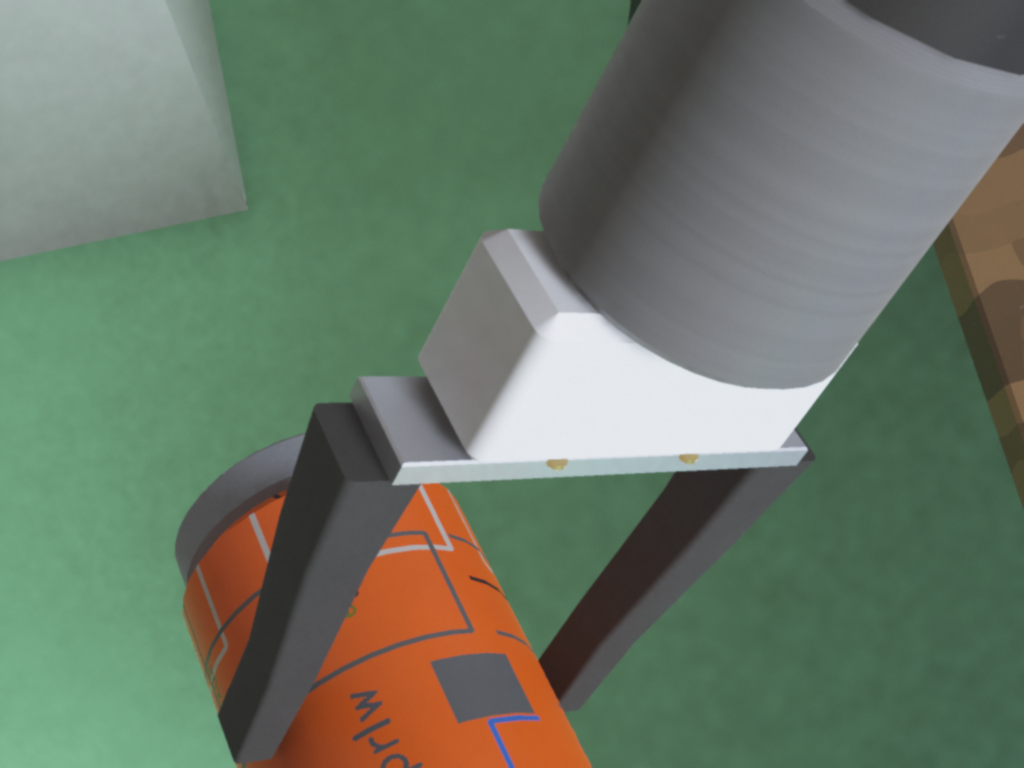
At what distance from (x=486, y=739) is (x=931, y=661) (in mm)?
1213

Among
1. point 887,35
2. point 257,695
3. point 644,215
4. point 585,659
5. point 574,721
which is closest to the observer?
point 887,35

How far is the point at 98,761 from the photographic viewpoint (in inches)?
56.97

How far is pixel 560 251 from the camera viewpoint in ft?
0.90

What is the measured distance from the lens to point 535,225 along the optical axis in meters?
1.62

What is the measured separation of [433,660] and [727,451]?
0.285 ft

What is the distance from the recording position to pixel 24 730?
4.778ft

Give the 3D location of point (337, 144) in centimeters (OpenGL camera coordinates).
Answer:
(-18.6, 25.6, -164.8)

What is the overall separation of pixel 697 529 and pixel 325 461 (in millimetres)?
106

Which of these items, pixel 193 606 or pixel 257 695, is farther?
pixel 193 606

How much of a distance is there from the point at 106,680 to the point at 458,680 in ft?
3.93

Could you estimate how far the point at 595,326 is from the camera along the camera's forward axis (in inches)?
10.70

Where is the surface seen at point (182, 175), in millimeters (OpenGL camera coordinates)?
(-324, 205, -1520)

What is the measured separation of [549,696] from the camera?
0.37 m

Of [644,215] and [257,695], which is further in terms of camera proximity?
[257,695]

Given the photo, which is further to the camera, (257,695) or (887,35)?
(257,695)

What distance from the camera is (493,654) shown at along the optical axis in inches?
14.29

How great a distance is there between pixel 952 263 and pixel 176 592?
3.225ft

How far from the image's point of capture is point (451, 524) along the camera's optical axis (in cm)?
39.3

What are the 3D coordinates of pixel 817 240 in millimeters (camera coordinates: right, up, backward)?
(49, 23, -249)

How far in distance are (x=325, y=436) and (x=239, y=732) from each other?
3.62 inches

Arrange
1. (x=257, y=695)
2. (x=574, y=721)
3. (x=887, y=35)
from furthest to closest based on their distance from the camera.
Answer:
(x=574, y=721), (x=257, y=695), (x=887, y=35)

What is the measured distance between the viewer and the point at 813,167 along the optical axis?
9.49 inches
